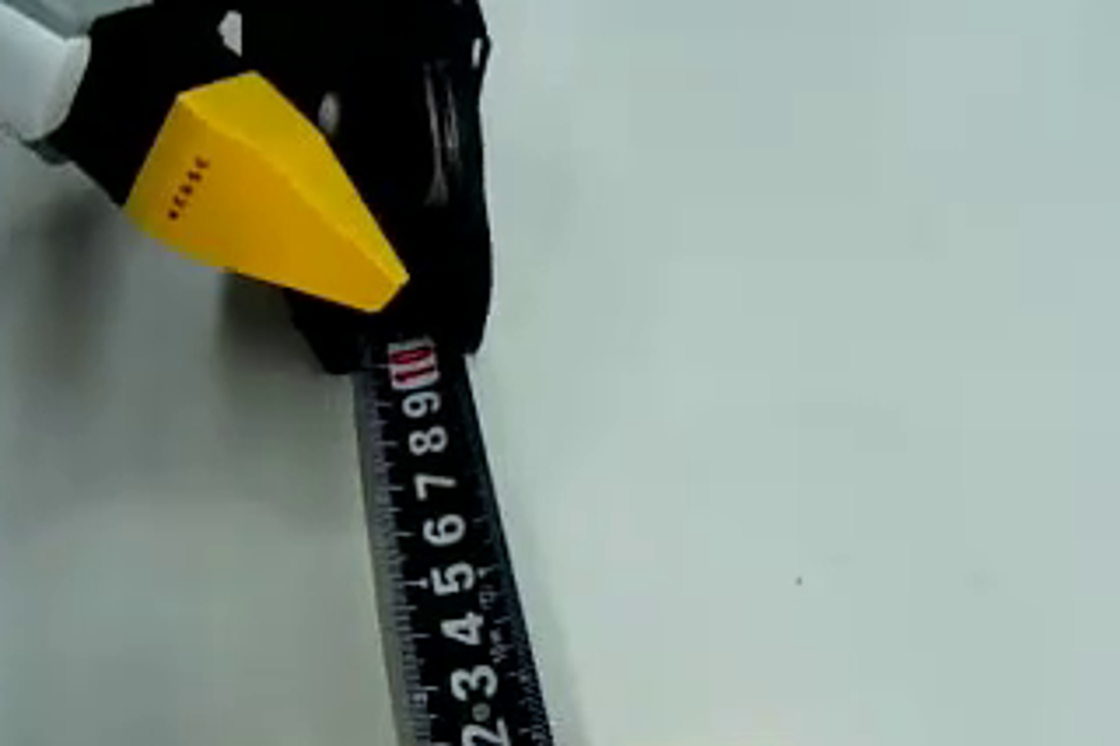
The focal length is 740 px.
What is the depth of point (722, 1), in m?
0.248
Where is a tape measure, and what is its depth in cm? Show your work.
Position in the image: (463, 663)
Opposite edges: (384, 618), (517, 586)
Size in the image = √((517 − 384)² + (618 − 586)²) = 137 px
Actual size ≈ 2.3 cm
Depth = focal length × actual size / size in the image = 740 × 2.3 / 137 = 12.4 cm
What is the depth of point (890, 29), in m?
0.243
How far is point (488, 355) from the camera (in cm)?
17.1
